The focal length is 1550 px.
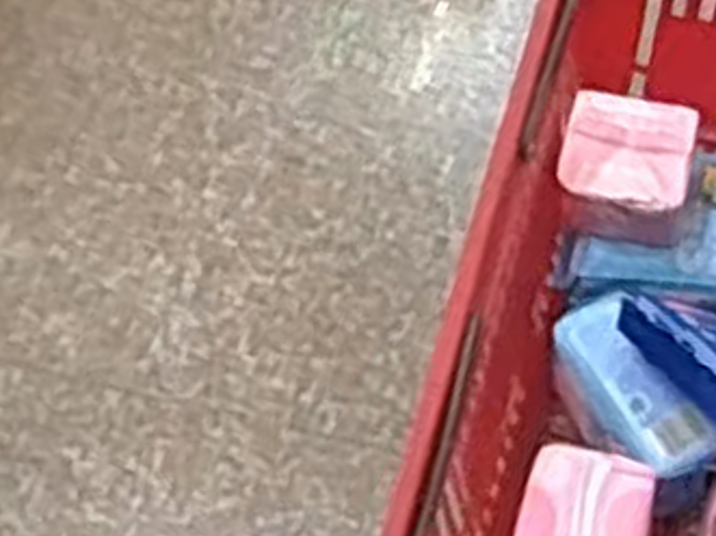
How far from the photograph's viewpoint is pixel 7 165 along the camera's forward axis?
3.482 ft

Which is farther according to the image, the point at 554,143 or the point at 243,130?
the point at 243,130

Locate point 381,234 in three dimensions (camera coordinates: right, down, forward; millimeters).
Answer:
(16, -22, 1023)

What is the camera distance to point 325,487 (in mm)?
956

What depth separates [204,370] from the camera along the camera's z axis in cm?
99.1

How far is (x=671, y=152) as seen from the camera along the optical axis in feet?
2.839

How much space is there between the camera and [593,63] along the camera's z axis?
0.974m

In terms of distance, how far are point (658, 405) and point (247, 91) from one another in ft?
1.246

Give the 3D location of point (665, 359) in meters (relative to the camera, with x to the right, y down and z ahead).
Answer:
(0.172, 0.052, 0.857)

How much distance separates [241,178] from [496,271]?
11.36 inches

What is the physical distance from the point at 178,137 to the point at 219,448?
22.2 cm

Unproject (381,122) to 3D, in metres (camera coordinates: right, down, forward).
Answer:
(0.016, -0.100, 1.058)

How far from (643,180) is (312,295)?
24.8 cm

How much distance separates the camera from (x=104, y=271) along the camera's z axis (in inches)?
40.21

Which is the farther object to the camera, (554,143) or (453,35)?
(453,35)

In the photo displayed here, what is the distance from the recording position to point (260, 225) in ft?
3.376

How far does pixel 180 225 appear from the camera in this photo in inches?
40.64

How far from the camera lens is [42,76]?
1.088 metres

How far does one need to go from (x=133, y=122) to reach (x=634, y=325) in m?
0.395

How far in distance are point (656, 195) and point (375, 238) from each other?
0.739 ft
